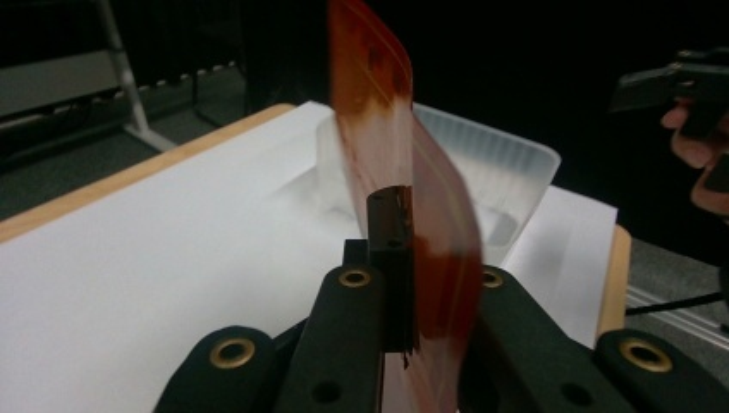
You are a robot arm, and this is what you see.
From where the picture was taken, the spot at 300,186 is about 46.6 cm away.
Along the camera's viewing axis, the spot at 164,43 is 219.2 cm out.
Along the camera's viewing axis, the spot at 124,83 is 158.1 cm out.
In camera coordinates, the spot at 459,295 has a depth of 6.2 cm.
The distance from the spot at 300,186 to the spot at 122,40 is 217.7 cm.
The spot at 122,40 and the spot at 563,317 differ in depth, and the closer of them is the spot at 563,317.
From the viewpoint of this photo, the spot at 494,109 is 116.2 cm away.
